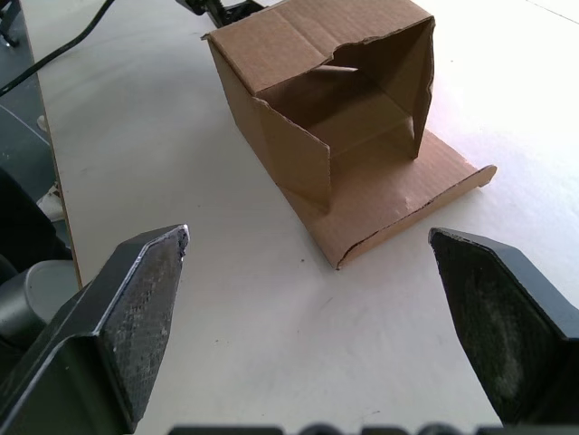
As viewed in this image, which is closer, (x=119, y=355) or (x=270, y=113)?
(x=119, y=355)

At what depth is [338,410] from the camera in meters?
0.137

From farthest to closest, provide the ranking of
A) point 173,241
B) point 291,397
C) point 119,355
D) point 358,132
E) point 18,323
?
point 18,323 → point 358,132 → point 291,397 → point 173,241 → point 119,355

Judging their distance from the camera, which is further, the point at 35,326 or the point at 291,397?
the point at 35,326

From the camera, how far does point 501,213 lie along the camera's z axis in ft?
0.595

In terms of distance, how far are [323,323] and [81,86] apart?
287 millimetres

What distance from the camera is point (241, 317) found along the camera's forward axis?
0.542ft

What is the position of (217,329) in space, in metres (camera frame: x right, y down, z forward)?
(-0.034, 0.052, 0.164)

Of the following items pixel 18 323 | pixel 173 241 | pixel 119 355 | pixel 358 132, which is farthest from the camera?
pixel 18 323

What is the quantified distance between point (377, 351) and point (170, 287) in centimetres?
9.7

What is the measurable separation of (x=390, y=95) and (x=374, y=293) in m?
0.131

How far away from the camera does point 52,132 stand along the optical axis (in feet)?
0.883

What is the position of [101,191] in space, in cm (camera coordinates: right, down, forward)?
(-12.3, -1.6, 22.7)

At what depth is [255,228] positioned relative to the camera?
0.190 metres

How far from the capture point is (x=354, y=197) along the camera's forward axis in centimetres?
19.3

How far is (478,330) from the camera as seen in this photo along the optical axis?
77mm

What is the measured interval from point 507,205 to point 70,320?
19.6 centimetres

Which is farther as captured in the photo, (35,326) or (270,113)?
(35,326)

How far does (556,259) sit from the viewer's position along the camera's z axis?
0.164m

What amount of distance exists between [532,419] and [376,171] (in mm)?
150

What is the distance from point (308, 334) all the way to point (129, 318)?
0.341 ft

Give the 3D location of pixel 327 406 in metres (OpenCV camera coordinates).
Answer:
(0.014, 0.075, 0.138)

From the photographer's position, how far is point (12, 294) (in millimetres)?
306
